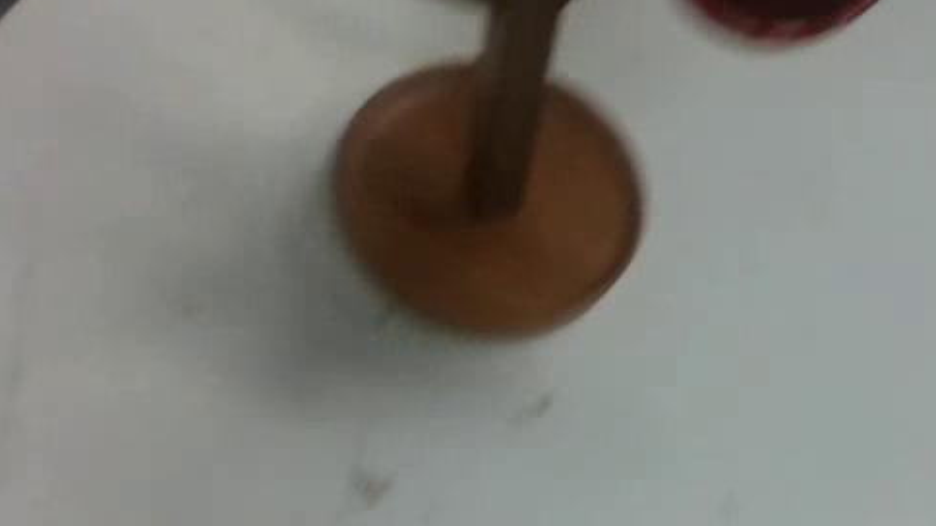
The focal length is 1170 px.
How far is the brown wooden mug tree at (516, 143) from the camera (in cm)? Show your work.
Physical span ≈ 13.7 cm
Edge pixels: (341, 143), (619, 143)
Apparent span = 619 − 341 = 278 px
Distance from the camera = focal length × physical span / apparent span = 1170 × 13.7 / 278 = 57.7 cm
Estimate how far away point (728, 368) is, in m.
0.566
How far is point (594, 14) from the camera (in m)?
0.643
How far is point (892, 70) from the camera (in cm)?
66.6
